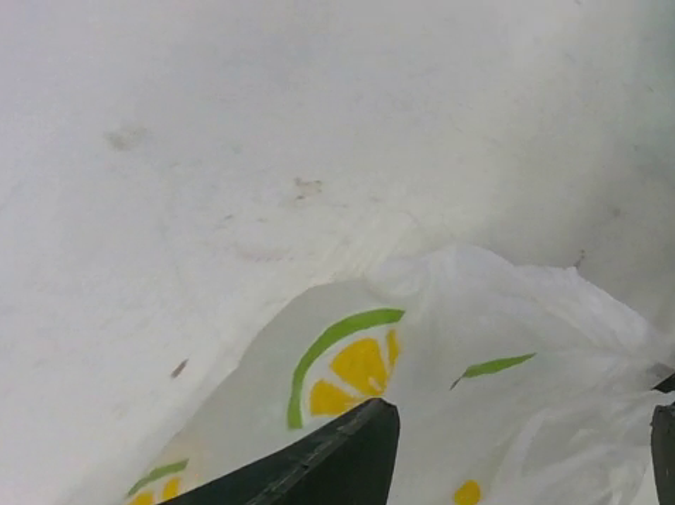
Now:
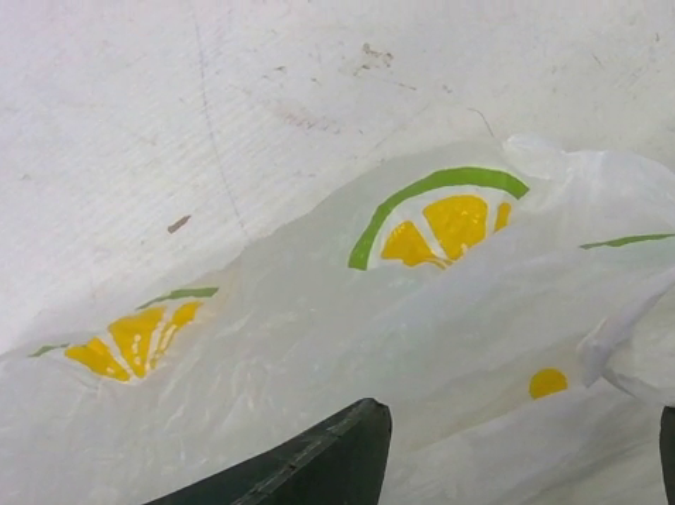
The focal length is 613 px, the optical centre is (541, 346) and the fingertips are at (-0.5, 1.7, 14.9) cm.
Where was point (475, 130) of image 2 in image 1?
[406, 228]
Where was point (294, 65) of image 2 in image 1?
[240, 211]
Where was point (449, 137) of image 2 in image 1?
[384, 241]
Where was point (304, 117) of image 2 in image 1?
[260, 253]
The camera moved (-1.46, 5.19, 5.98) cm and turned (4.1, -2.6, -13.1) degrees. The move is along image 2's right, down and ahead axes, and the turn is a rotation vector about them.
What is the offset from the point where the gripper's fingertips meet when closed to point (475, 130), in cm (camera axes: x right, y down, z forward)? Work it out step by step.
Match in image 1: (406, 228)
Lens distortion: small
Without the rotation = (406, 228) rotated by (-4.1, 2.6, 13.1) degrees = (461, 250)
Disparity in y = 250 - 130 = 120 px
Pixels from centre = 250 - 346 = -96 px
Depth = (focal length · move down - pixels from centre · move ahead) / disparity = (613 · 5.19 - (-96) · 5.98) / 120 = (3181.47 - (-574.08)) / 120 = 3755.55 / 120 = 31.3 cm
Right of the camera = (x - centre x) · depth / focal length = (475 - 541) · 31.3 / 613 = -3.4 cm
Down from the camera = (y - centre y) · depth / focal length = (130 - 346) · 31.3 / 613 = -11.0 cm
From the fingertips = (right, down, depth) - fingertips = (-3.4, -11.0, 31.3) - (-0.5, 1.7, 14.9) = (-2.9, -12.7, 16.4) cm
Between the fingers? no
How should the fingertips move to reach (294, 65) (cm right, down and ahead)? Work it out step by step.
Match in image 1: (240, 211)
Lens distortion: small
Without the rotation = (240, 211) rotated by (-4.1, 2.6, 13.1) degrees = (310, 199)
Disparity in y = 199 - 65 = 134 px
Pixels from centre = 199 - 346 = -147 px
Depth = (focal length · move down - pixels from centre · move ahead) / disparity = (613 · 5.19 - (-147) · 5.98) / 134 = (3181.47 - (-879.06)) / 134 = 4060.53 / 134 = 30.3 cm
Right of the camera ≈ -12.4 cm
Down from the camera ≈ -14.0 cm
From the fingertips = (right, down, depth) - fingertips = (-12.4, -14.0, 30.3) - (-0.5, 1.7, 14.9) = (-11.9, -15.7, 15.4) cm
Between the fingers? no
